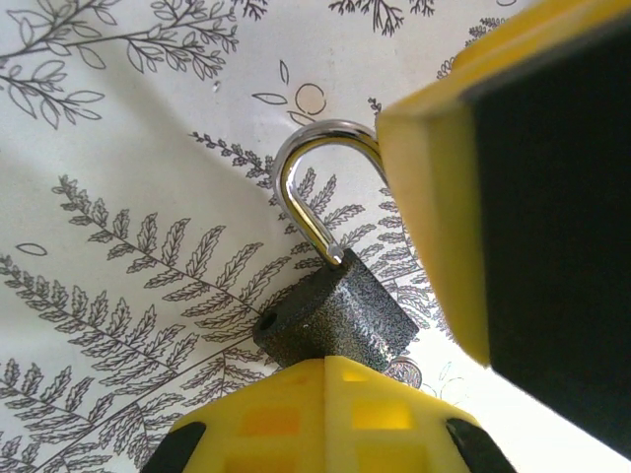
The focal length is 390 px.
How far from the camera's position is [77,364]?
0.280 feet

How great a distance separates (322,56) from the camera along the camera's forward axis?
90 mm

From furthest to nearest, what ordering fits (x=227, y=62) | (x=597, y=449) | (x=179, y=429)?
1. (x=597, y=449)
2. (x=227, y=62)
3. (x=179, y=429)

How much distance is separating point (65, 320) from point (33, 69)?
51 mm

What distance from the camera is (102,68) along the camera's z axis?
0.076 metres

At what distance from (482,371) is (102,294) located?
11.5 centimetres

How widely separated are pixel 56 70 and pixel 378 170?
0.234 feet

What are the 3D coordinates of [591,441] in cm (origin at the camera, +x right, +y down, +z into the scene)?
(10.8, 8.1, 15.1)

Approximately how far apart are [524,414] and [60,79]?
168mm

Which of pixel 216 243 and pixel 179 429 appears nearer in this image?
pixel 179 429

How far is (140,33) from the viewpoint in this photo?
0.253 feet

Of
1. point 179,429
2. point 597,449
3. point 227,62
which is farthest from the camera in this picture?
point 597,449

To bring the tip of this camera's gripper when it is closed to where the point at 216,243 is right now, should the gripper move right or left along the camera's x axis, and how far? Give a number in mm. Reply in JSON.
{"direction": "left", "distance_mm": 26}

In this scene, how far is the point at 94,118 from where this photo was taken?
0.254 ft

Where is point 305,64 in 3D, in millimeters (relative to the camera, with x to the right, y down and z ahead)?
(-3, -40, 89)

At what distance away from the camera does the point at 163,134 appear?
8.2 cm

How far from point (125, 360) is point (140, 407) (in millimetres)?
13

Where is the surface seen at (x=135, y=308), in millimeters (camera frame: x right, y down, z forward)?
(-42, 16, 87)

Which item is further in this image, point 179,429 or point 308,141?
point 308,141

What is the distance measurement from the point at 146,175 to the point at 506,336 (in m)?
0.075

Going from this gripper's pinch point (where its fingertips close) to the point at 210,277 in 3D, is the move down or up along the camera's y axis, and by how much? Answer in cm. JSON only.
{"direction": "up", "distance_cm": 2.5}

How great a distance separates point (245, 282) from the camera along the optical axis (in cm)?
9.4

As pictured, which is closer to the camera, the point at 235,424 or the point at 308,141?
the point at 235,424

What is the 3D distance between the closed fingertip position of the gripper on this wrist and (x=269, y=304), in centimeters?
2.3

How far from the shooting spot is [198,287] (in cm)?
9.1

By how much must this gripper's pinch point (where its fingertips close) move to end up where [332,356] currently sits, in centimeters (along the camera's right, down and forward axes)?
(0.1, -0.6, -0.3)

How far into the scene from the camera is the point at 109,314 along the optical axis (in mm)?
86
